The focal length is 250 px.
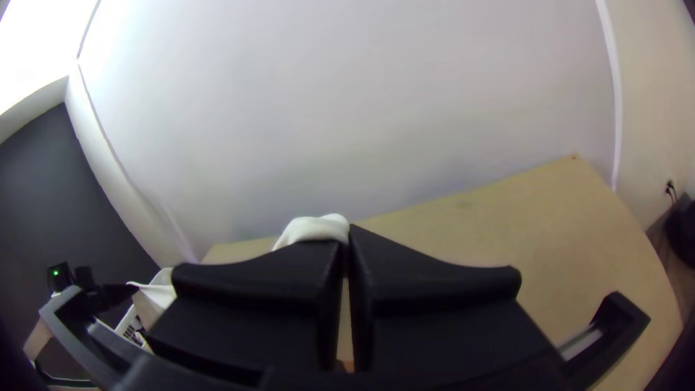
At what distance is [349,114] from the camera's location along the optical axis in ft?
1.85

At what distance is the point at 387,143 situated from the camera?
1.903 ft

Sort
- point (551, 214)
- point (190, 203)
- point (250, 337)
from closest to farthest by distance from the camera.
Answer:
point (250, 337) < point (551, 214) < point (190, 203)

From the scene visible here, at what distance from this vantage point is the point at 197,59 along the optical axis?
550mm

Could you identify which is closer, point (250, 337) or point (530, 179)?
point (250, 337)

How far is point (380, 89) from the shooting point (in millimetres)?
520

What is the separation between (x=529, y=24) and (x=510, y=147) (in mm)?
301

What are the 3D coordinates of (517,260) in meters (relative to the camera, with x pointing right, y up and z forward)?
(0.262, -0.146, 0.300)

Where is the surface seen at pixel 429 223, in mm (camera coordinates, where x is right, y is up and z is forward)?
(166, -117, 480)

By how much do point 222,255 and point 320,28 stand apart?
0.78 meters

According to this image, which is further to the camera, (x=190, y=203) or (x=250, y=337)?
(x=190, y=203)

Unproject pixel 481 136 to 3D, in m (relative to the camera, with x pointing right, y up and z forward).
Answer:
(0.311, 0.069, 0.517)

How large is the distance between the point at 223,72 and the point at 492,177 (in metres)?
0.74

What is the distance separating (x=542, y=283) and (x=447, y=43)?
468 mm

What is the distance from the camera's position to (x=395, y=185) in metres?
0.63

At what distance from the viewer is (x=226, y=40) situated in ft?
1.68

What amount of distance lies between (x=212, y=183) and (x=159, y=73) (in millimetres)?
423

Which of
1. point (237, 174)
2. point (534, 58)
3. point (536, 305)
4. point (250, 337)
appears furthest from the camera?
point (237, 174)

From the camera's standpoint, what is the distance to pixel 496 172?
545 millimetres

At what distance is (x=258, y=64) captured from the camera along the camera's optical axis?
53.8 centimetres

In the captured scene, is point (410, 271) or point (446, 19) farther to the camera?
point (446, 19)

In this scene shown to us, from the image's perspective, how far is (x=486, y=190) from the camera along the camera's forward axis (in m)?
0.47

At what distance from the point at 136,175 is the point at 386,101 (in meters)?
1.15
